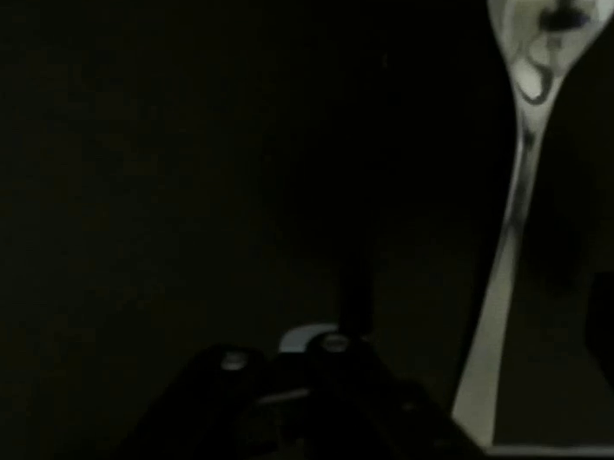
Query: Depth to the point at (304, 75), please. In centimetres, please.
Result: 15.8 centimeters
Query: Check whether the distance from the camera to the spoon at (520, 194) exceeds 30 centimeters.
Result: no
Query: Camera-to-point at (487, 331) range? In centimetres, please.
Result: 17.5 centimeters
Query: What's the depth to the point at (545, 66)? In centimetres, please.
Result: 14.6 centimeters
